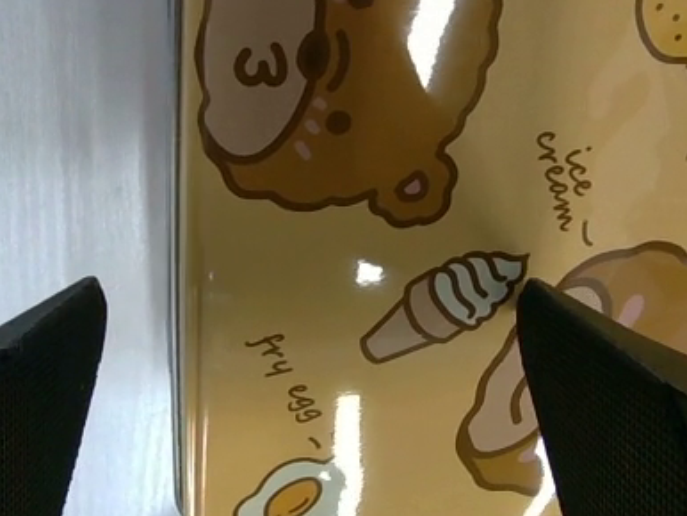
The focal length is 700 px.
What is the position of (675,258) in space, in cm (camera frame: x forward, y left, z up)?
(16.6, -7.8, 0.0)

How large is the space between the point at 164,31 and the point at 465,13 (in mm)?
73

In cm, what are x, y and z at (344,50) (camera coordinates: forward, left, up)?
(12.1, 0.0, 3.7)

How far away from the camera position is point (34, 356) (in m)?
0.11

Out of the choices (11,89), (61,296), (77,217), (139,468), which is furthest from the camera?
(139,468)

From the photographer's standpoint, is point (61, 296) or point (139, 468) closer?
point (61, 296)

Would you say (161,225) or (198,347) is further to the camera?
(161,225)

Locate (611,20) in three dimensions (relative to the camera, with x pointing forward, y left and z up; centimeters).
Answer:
(13.1, -5.1, 4.5)

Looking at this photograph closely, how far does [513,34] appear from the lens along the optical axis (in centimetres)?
12.7

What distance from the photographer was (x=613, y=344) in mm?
104

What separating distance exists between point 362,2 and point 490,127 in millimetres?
36

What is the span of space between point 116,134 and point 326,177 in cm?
6.5

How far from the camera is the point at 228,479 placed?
16.7 centimetres

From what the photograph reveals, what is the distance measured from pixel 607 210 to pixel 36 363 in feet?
0.39

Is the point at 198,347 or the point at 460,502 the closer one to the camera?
the point at 198,347

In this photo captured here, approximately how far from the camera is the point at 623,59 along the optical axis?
13.6 cm

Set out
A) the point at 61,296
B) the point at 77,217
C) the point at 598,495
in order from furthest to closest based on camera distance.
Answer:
the point at 77,217 > the point at 61,296 > the point at 598,495

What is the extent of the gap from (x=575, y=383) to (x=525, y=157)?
4.9 centimetres

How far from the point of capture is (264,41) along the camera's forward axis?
0.12 metres

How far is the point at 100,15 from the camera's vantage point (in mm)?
152

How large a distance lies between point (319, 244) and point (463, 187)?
3.1cm

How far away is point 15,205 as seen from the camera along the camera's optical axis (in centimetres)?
17.1

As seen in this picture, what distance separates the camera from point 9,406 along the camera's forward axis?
99mm
